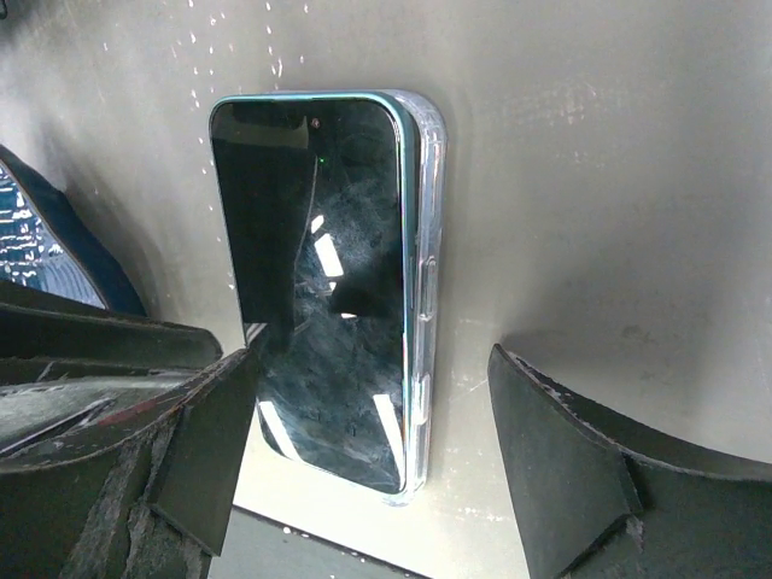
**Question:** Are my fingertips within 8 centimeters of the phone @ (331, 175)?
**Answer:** Yes

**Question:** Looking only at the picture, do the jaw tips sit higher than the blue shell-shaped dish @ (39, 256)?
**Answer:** No.

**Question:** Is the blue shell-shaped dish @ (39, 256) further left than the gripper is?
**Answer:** Yes

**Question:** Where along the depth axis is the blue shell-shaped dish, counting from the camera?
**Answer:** I'd say 27.5 centimeters.

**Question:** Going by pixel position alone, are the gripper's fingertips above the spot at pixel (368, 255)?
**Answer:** No.

